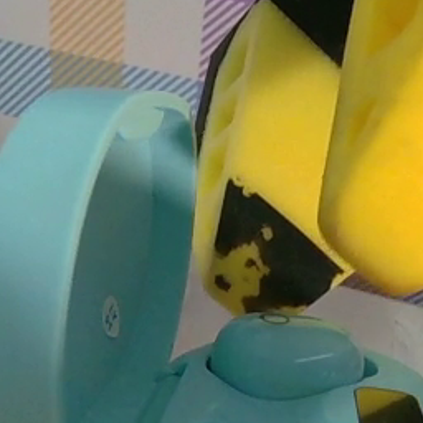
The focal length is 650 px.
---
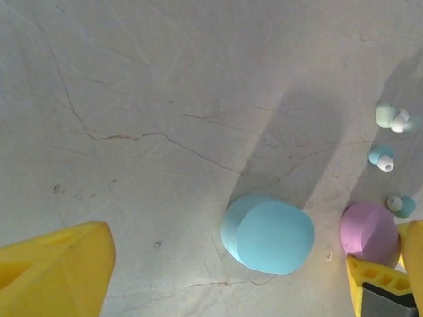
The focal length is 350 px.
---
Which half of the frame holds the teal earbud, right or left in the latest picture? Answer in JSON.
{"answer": "right"}
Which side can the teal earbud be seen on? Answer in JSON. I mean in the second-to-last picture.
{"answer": "right"}
